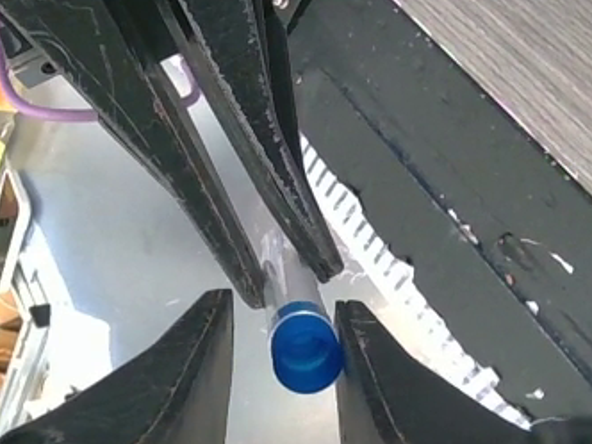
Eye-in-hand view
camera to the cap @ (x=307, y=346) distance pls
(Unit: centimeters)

12.5 cm

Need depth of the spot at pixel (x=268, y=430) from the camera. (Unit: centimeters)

50.1 cm

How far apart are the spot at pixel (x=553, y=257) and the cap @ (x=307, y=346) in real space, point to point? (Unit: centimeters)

24.0 cm

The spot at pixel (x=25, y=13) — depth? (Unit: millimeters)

133 mm

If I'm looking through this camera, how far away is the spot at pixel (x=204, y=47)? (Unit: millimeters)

143 mm

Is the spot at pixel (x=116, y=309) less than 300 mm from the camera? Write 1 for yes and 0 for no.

0

